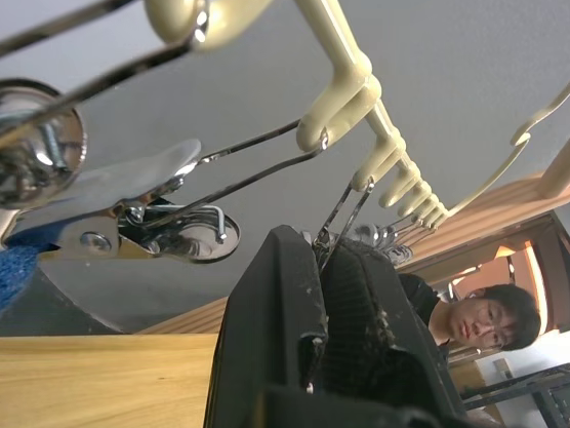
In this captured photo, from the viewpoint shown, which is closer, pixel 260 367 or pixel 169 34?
pixel 260 367

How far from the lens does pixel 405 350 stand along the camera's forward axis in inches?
2.46

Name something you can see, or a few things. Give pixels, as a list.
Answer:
- person [484, 320]
- grey metal clips [336, 212]

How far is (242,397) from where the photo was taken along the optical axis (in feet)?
0.198

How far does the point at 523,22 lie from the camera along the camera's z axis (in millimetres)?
494

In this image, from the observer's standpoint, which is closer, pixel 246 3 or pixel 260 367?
pixel 260 367

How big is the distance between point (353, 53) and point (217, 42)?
0.036m

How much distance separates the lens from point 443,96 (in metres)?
0.567

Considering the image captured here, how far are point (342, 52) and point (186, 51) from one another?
40 millimetres

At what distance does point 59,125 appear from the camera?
0.108 meters

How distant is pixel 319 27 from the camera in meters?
0.100

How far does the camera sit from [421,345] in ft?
0.211

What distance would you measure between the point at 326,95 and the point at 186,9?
42 millimetres

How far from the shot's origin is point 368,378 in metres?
0.065

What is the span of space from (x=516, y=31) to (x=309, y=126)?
52.0 centimetres

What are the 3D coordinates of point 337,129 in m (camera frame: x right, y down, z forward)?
(0.015, -0.024, 0.117)

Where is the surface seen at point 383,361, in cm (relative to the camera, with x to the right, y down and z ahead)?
(1.6, 2.4, 6.3)

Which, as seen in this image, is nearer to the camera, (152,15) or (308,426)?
(308,426)
